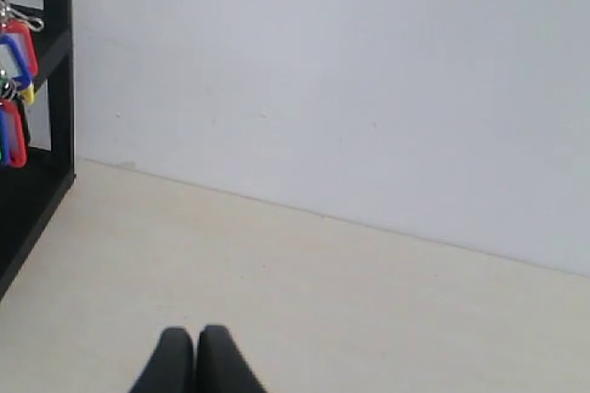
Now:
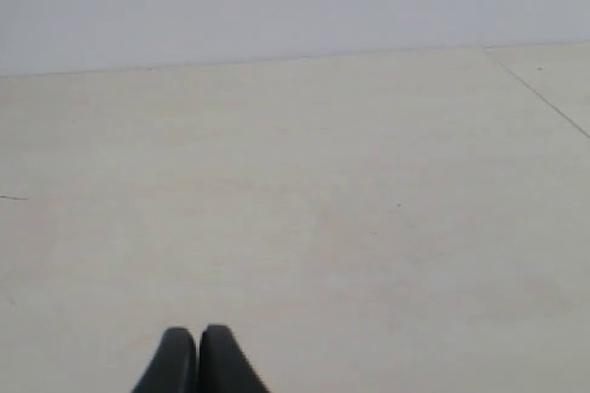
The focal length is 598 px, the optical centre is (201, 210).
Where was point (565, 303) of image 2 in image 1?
out of view
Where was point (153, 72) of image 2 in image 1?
[325, 220]
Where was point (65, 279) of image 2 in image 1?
out of view
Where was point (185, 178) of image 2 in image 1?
out of view
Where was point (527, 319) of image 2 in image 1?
out of view
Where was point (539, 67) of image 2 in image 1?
out of view
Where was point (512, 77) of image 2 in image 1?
out of view
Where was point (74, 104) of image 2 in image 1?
[244, 246]
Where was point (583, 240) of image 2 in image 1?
out of view
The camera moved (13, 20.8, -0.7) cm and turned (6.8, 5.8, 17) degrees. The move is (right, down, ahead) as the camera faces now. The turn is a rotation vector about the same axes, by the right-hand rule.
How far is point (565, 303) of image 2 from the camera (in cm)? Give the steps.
In image 1: out of view, so can't triangulate
Depth: about 35.4 cm
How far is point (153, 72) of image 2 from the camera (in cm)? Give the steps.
In image 1: (325, 220)
Lens distortion: small
With the camera's turn undone = (325, 220) rotated by (-6.8, -5.8, -17) degrees = (272, 262)
Disparity in y = 262 - 72 = 190 px
Pixels from centre = 262 - 210 = 52 px
Depth = (focal length * move down - pixels from centre * move ahead) / disparity = (598 * 20.8 - 52 * (-0.7)) / 190 = (12438.4 - (-36.4)) / 190 = 12474.8 / 190 = 65.7 cm
